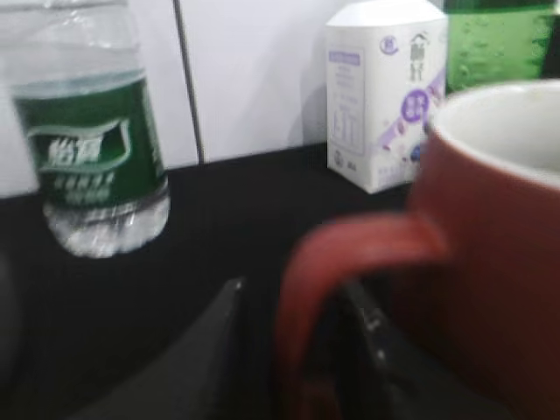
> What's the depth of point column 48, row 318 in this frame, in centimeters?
approx. 16.4 cm
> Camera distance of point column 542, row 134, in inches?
approx. 4.5 in
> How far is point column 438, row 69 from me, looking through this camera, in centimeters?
approx. 23.5 cm
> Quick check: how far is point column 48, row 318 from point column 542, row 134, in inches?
approx. 6.9 in
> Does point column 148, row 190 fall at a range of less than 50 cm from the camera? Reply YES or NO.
YES
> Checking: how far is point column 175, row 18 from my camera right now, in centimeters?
approx. 25.9 cm
